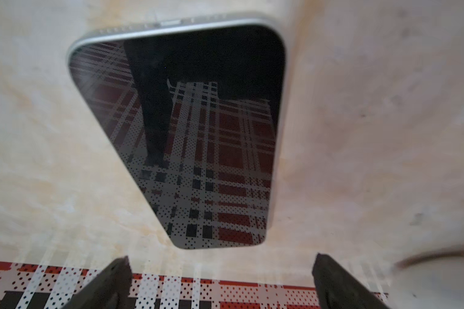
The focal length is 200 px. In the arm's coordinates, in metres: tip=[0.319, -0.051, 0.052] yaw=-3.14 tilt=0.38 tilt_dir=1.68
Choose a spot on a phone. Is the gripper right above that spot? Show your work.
Phone: at (179, 84)
Spot straight below the gripper: (217, 188)
Error right in the picture ≈ -0.014 m
Error up in the picture ≈ 0.065 m
Picture right, in the arm's axes = (cos(yaw), sin(yaw)) = (cos(-3.14), sin(-3.14)) = (-1.000, -0.002)
Picture up, in the arm's axes = (-sin(yaw), cos(yaw)) = (0.002, -1.000)
Move = error right * picture right + error up * picture up = -0.014 * (-1.000, -0.002) + 0.065 * (0.002, -1.000) = (0.014, -0.065) m
Goal = tip + move = (0.319, -0.051) + (0.014, -0.065) = (0.333, -0.116) m
Length of the move = sqrt(0.014^2 + (-0.065)^2) = 0.066 m
Lined up (within 0.02 m)? 0.066 >= 0.02, so no
